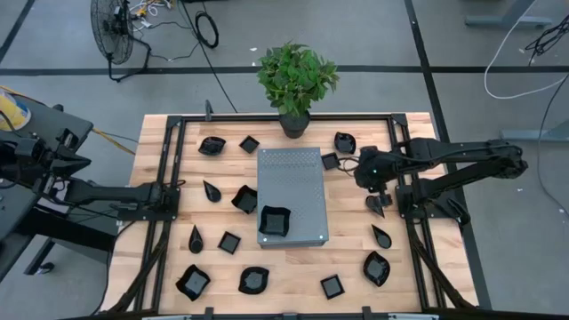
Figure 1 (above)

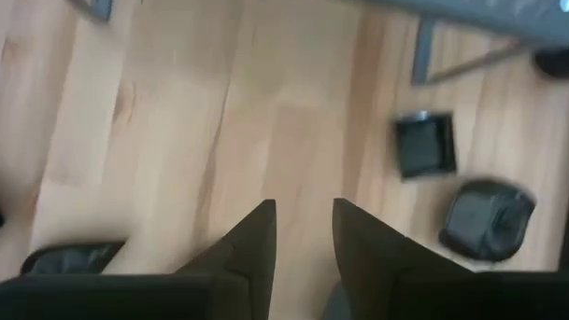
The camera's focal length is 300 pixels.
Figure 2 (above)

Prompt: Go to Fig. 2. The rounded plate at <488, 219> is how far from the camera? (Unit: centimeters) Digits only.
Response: 29.4

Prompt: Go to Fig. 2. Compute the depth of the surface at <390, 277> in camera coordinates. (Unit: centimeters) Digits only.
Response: 6.4

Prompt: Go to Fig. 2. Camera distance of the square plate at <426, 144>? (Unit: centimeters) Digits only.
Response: 30.2

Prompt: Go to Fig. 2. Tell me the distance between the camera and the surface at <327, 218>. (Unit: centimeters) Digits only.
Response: 29.0

